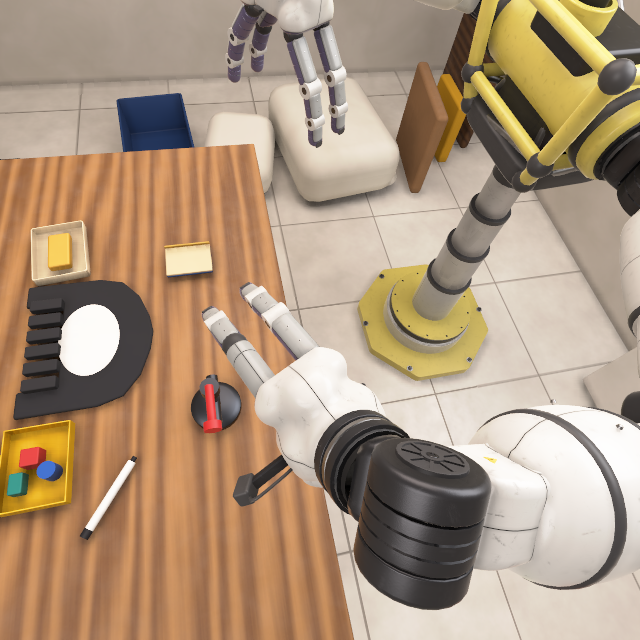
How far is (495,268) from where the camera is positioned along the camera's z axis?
220.2cm

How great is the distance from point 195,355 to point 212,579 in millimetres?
441

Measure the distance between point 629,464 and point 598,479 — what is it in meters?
0.039

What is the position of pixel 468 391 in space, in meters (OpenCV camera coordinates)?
(0.640, 0.308, 1.860)

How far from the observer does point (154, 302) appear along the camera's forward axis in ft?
3.362

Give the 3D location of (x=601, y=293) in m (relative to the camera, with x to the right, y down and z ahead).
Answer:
(1.399, -0.132, 2.144)

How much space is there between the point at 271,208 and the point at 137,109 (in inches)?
35.38

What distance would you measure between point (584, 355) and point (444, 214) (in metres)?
0.984

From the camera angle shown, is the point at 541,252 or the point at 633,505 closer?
the point at 633,505

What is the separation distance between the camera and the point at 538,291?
215.6 cm

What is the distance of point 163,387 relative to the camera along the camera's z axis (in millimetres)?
928

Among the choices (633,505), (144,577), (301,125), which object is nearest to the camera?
(633,505)

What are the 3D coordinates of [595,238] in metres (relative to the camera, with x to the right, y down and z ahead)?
(1.362, -0.403, 2.134)

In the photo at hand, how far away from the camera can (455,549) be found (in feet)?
0.878

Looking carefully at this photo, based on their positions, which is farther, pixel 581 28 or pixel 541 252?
pixel 541 252

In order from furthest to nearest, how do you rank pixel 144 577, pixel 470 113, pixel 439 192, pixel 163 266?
1. pixel 439 192
2. pixel 470 113
3. pixel 163 266
4. pixel 144 577

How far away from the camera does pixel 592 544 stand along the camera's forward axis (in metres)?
0.308

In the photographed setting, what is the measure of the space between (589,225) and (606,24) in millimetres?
1543

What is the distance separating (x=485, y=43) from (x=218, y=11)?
1.985 meters

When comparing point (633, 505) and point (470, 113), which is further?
point (470, 113)

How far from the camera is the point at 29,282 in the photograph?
40.14 inches

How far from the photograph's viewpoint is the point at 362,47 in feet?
9.065

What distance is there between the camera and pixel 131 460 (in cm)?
83.9
